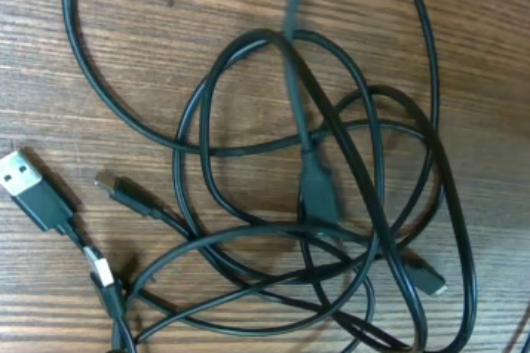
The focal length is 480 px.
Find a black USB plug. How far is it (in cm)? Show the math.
Pixel: (46, 206)
Opposite edges: (0, 158), (72, 234)
Size in the image = sqrt((72 - 0)**2 + (234 - 158)**2) = 105 px
Actual size ~ 3.6 cm
Depth = focal length * actual size / size in the image = 480 * 3.6 / 105 = 16.5 cm
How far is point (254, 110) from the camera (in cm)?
19.3
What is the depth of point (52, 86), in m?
0.17
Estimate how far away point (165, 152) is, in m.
0.19
